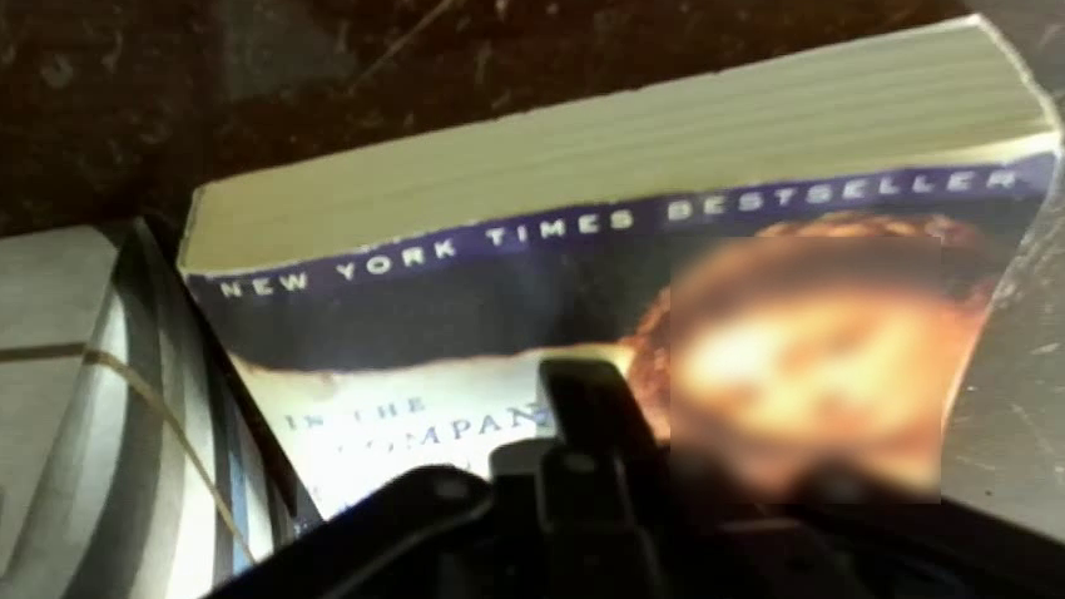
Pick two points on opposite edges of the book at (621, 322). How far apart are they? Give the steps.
Actual size ~ 12.9 cm
Endpoints: (255, 402), (1021, 237)
Size in the image = sqrt((1021 - 255)**2 + (402 - 237)**2) = 784 px
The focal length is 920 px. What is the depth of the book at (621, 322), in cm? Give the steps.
Depth = focal length * actual size / size in the image = 920 * 12.9 / 784 = 15.1 cm
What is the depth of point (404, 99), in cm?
15.2
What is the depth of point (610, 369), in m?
0.16
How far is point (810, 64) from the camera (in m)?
0.15
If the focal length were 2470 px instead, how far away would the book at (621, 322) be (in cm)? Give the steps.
Depth = focal length * actual size / size in the image = 2470 * 12.9 / 784 = 40.6 cm
